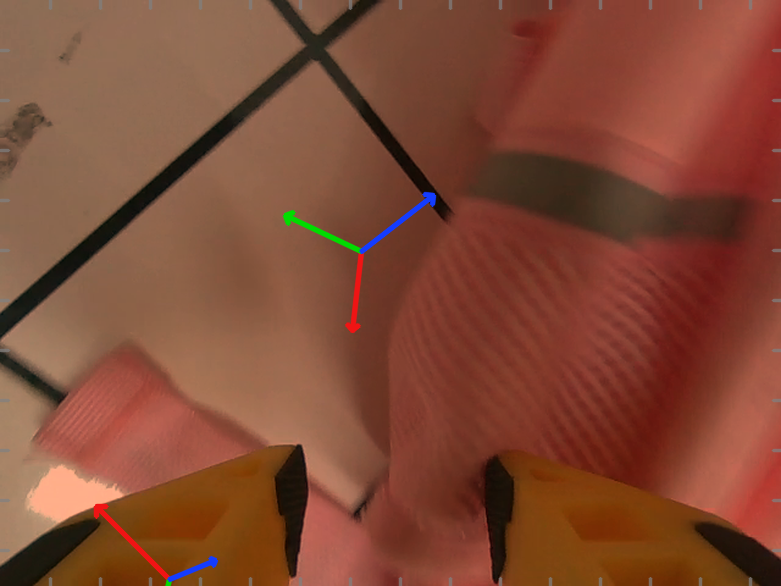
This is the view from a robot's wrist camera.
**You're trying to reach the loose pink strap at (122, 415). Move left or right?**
Easy: left.

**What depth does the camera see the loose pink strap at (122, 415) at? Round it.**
About 0.11 m.

